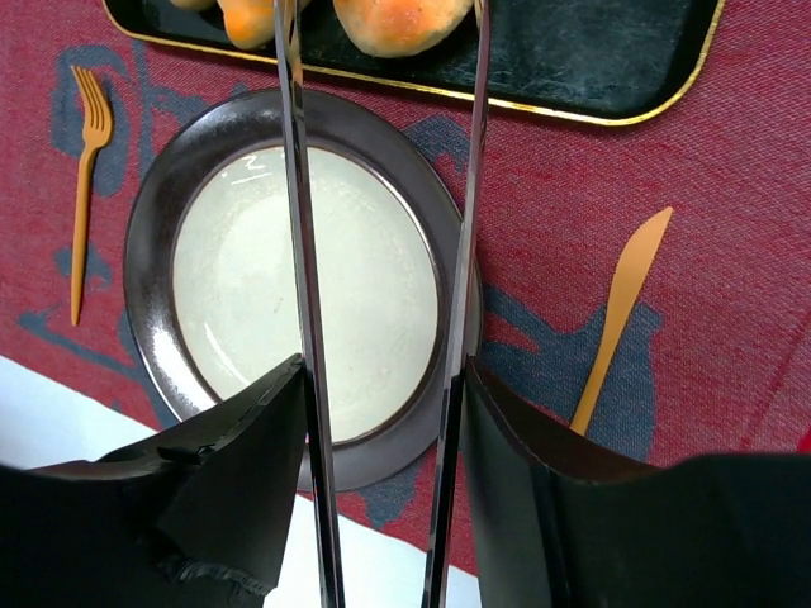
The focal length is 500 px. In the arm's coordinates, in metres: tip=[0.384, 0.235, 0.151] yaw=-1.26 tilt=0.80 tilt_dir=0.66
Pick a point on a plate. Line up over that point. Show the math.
Plate: at (152, 253)
Where the gripper would land: (472, 311)
Gap right in the picture ≈ -0.193 m
Gap up in the picture ≈ 0.027 m
Picture right, in the arm's axes = (cos(yaw), sin(yaw)) = (cos(-1.26), sin(-1.26)) = (0.306, -0.952)
Picture up, in the arm's axes = (-sin(yaw), cos(yaw)) = (0.952, 0.306)
Move = gap right × picture right + gap up × picture up = -0.193 × (0.306, -0.952) + 0.027 × (0.952, 0.306) = (-0.033, 0.192) m
Goal = tip + move = (0.384, 0.235) + (-0.033, 0.192) = (0.351, 0.427) m
Distance to move = √((-0.033)² + 0.192²) = 0.195 m
Lined up before moving (within 0.02 m)? 0.195 ≥ 0.02, so no
